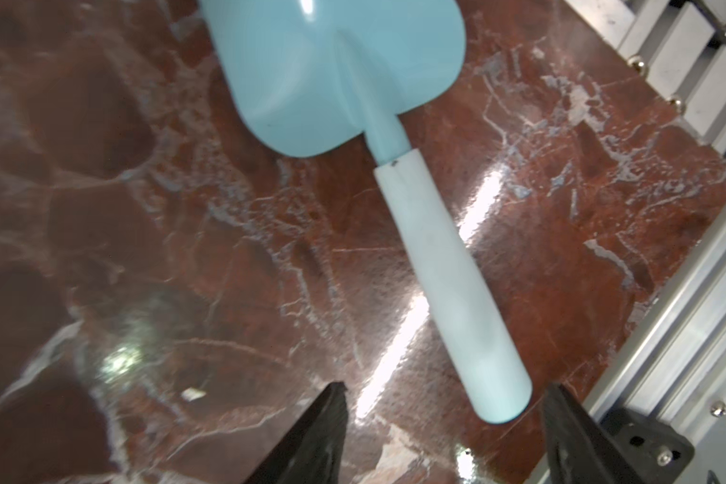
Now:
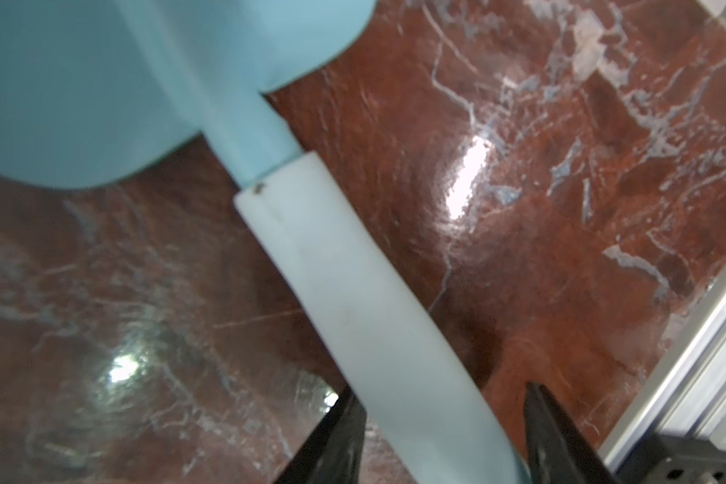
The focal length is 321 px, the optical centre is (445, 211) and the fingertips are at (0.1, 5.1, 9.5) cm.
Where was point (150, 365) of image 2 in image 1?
[291, 269]
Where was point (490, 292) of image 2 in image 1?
[504, 258]
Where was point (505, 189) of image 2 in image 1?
[520, 188]
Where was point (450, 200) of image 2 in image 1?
[484, 190]
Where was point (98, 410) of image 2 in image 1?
[255, 293]
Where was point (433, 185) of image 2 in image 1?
[476, 179]
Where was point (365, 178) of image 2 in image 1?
[438, 169]
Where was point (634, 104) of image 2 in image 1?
[607, 144]
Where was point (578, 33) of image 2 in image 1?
[572, 97]
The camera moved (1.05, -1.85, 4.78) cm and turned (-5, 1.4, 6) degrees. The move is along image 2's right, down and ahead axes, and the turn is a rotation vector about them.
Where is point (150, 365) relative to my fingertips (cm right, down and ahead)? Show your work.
In image 1: (291, 269)
Lens distortion: small
Without the rotation = (291, 269) rotated by (5, -1.4, -6) degrees = (289, 257)
Disparity in x = 289 - 150 = 139 px
Pixels from centre = 289 - 445 = -156 px
Depth = (focal length · move right - pixels from centre · move ahead) / disparity = (321 · 1.05 - (-156) · 4.78) / 139 = (337.05 - (-745.68)) / 139 = 1082.73 / 139 = 7.8 cm
Right of the camera ≈ -7.2 cm
Down from the camera ≈ 3.5 cm
From the fingertips = (right, down, depth) - fingertips = (-7.2, 3.5, 7.8) - (0.1, 5.1, 9.5) = (-7.3, -1.6, -1.7) cm
Between the fingers? no
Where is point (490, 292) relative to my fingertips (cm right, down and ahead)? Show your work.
In image 1: (504, 258)
Lens distortion: small
Without the rotation = (504, 258) rotated by (5, -1.4, -6) degrees = (499, 224)
Disparity in y = 224 - 292 = -68 px
Pixels from centre = 224 - 211 = 13 px
Depth = (focal length · move down - pixels from centre · move ahead) / disparity = (321 · (-1.85) - 13 · 4.78) / (-68) = (-593.85 - 62.14) / (-68) = -655.99 / (-68) = 9.6 cm
Right of the camera = (x - centre x) · depth / focal length = (490 - 445) · 9.6 / 321 = 1.3 cm
Down from the camera = (y - centre y) · depth / focal length = (292 - 211) · 9.6 / 321 = 2.4 cm
From the fingertips = (right, down, depth) - fingertips = (1.3, 2.4, 9.6) - (0.1, 5.1, 9.5) = (1.2, -2.7, 0.1) cm
Between the fingers? no
